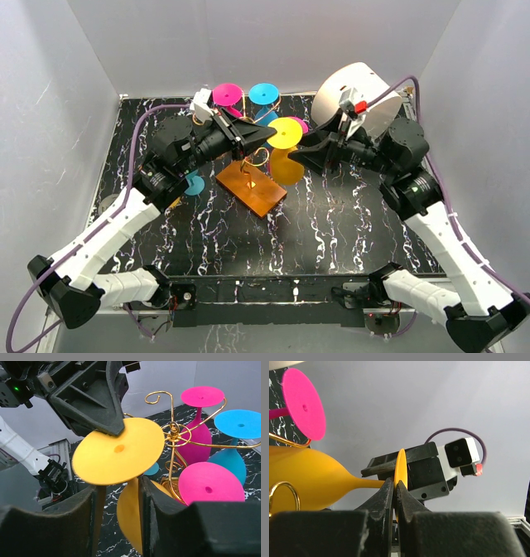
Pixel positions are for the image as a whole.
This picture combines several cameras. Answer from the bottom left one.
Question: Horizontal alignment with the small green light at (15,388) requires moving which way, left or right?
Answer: To reach the small green light at (15,388), the hand has to go left.

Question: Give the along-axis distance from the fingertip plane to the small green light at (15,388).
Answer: Only counting the approach direction, the small green light at (15,388) is forward of the fingertip plane by 15.3 cm.

